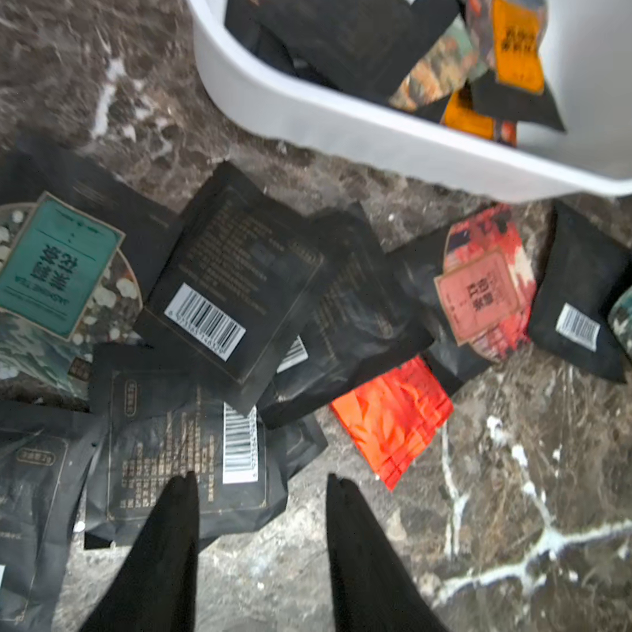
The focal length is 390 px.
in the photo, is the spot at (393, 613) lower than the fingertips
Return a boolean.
True.
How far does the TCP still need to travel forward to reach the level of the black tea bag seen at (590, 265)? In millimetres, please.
158 mm.
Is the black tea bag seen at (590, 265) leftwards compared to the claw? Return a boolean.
False
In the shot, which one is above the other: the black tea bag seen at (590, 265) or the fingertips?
The black tea bag seen at (590, 265).
